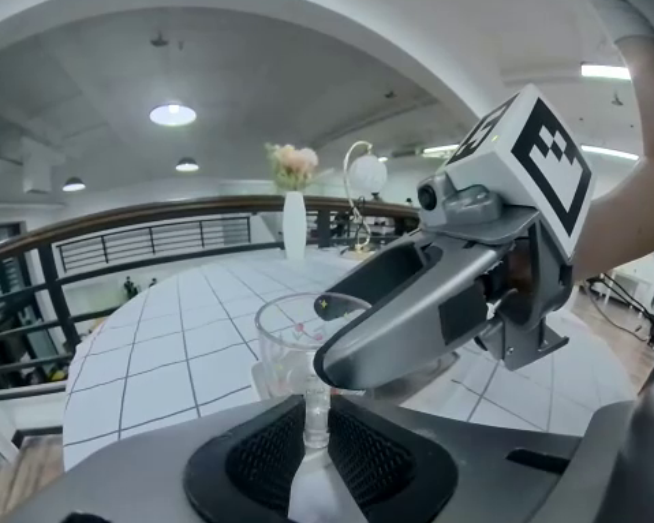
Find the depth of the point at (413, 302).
0.08 meters
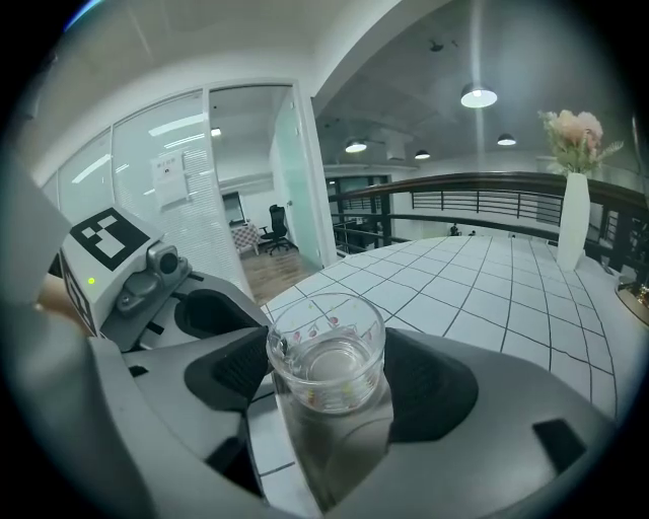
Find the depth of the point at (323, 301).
0.11 meters
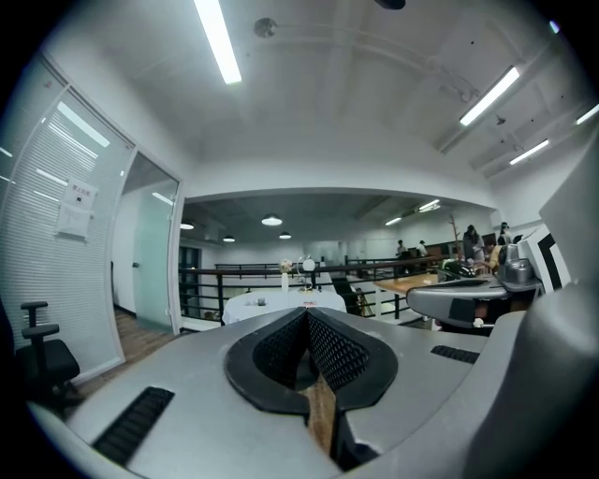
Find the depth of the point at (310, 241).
6.23 meters
